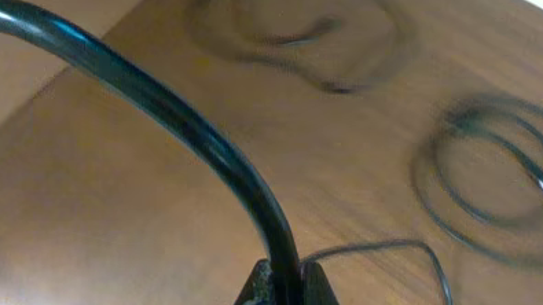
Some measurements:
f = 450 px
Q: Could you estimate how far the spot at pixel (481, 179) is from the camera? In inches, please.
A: About 19.1 inches.
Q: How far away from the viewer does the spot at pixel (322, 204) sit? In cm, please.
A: About 48.4 centimetres.
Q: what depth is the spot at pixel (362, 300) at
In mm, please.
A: About 444 millimetres.
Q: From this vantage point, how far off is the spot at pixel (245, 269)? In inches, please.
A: About 18.1 inches.
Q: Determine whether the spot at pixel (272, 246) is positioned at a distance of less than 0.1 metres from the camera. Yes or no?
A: Yes.
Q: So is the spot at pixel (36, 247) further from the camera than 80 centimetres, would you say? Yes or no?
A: No.
